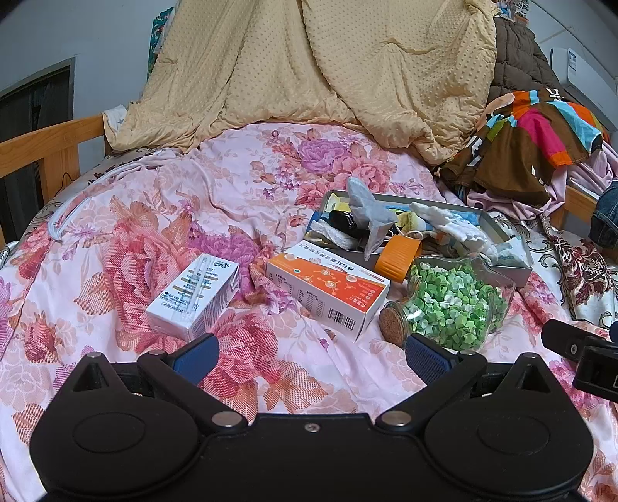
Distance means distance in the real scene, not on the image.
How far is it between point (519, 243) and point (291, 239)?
376mm

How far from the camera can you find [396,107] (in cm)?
78.5

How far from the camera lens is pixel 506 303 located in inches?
11.64

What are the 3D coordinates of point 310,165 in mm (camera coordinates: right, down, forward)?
(-4, -243, 664)

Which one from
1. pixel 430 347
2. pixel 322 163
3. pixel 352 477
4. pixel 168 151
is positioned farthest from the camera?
pixel 322 163

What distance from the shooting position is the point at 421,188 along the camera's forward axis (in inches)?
26.94

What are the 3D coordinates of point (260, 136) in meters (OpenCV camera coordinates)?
(-0.131, -0.332, 0.678)

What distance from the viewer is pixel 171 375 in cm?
7.8

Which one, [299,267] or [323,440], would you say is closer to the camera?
[323,440]

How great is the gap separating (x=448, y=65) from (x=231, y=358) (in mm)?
987

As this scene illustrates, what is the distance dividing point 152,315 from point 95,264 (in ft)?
0.257

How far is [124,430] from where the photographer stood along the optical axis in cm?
4.7

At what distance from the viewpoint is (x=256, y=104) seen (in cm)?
70.6

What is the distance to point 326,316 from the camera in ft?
1.009

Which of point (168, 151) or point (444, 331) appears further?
point (168, 151)

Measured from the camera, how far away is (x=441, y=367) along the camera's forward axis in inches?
3.91

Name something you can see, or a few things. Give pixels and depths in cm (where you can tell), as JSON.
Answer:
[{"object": "tan quilt", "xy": [309, 70], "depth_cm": 77.1}, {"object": "white cloth", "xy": [452, 226], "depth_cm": 36.1}, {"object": "shallow grey box", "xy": [514, 272]}, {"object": "grey face mask", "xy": [367, 211], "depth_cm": 34.7}, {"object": "orange-and-white carton", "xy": [328, 288], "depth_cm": 30.4}, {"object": "crumpled tissue", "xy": [332, 234], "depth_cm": 38.1}]

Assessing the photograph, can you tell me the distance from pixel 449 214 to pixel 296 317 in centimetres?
25.7
